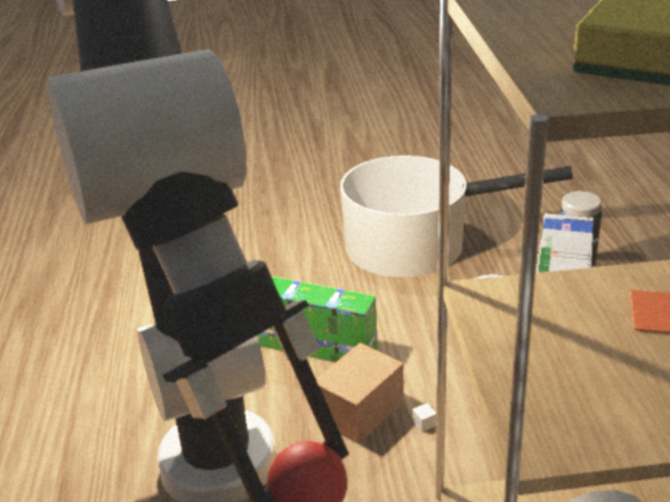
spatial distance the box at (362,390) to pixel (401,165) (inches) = 21.0
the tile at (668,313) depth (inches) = 30.2
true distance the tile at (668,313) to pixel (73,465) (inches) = 27.8
